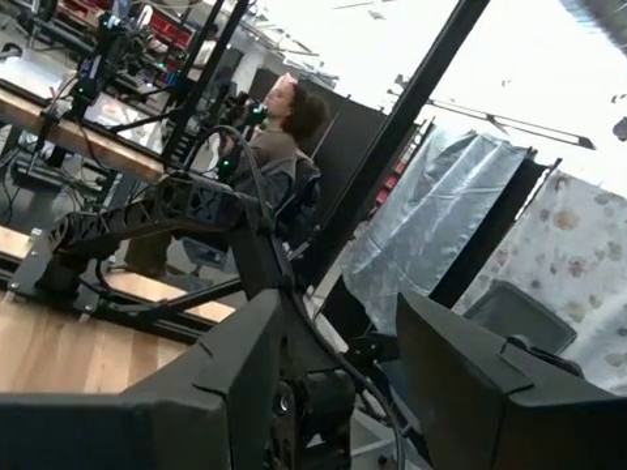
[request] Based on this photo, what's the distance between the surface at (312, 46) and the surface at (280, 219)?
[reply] 11.3 feet.
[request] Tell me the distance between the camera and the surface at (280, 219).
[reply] 7.7 feet.
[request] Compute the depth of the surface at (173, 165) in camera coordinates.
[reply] 5.8 feet.
